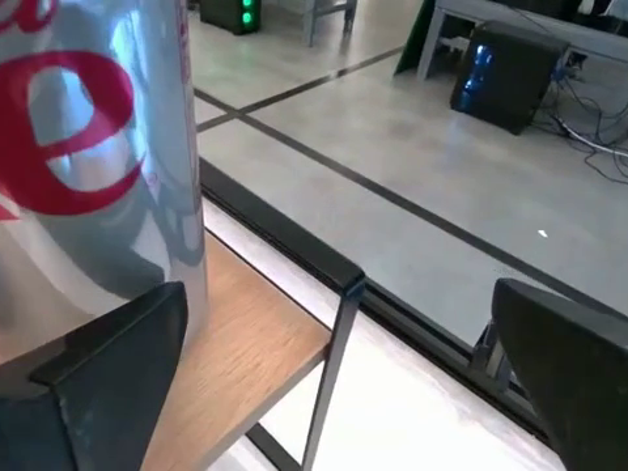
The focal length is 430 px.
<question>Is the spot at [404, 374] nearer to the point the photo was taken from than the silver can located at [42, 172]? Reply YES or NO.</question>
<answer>NO</answer>
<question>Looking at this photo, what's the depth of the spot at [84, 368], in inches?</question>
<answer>2.5 in</answer>
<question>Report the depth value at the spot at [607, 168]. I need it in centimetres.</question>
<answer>247.7 cm</answer>
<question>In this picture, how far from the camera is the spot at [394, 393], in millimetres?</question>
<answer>292 mm</answer>
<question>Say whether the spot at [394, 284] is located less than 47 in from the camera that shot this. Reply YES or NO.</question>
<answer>NO</answer>
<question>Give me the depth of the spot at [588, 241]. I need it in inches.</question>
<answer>76.8 in</answer>
